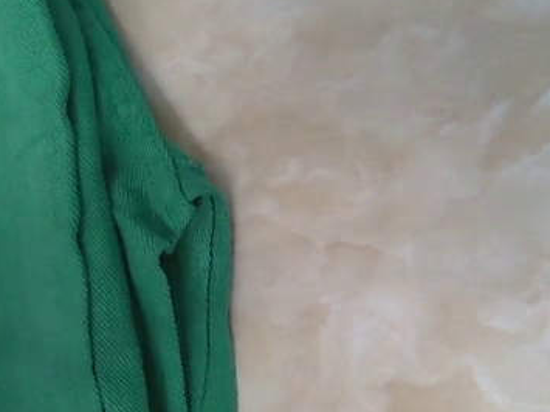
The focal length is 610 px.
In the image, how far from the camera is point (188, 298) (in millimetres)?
217

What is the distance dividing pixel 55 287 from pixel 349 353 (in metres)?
0.105

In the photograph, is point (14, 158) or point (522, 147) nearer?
point (522, 147)

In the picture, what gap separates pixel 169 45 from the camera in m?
0.233

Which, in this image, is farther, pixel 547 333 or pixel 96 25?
pixel 96 25

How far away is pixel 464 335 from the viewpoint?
0.626 feet

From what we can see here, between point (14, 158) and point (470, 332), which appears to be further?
point (14, 158)

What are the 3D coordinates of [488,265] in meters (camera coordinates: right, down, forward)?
(0.066, 0.019, 0.189)

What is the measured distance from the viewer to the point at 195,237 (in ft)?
0.704

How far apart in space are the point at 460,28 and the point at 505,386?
0.367 feet

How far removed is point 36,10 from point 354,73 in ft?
0.363

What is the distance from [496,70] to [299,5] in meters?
0.069

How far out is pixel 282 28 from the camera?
0.216 metres

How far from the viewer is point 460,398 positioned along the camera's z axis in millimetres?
191

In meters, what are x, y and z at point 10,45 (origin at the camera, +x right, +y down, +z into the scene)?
(-0.095, -0.057, 0.220)

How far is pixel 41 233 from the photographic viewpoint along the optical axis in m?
0.216

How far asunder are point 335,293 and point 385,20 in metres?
0.091

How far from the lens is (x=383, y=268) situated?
201 millimetres

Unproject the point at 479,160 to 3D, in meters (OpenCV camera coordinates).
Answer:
(0.063, -0.014, 0.190)

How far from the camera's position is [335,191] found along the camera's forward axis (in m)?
0.207
